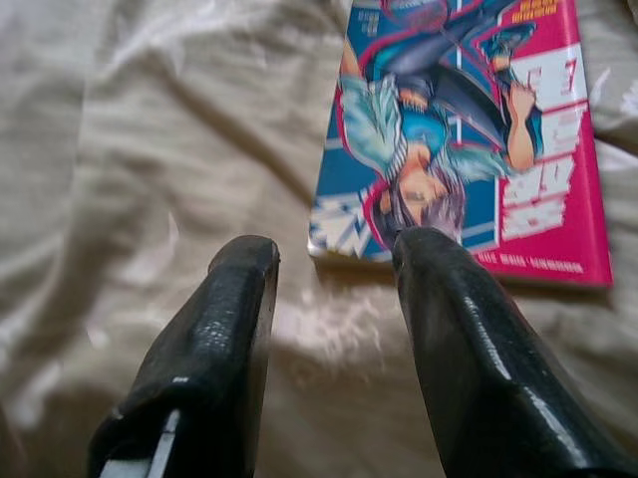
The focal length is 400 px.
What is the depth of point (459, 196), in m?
0.205
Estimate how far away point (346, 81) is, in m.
0.243
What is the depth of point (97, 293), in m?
0.214
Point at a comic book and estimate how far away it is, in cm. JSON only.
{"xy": [462, 133], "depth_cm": 22.0}
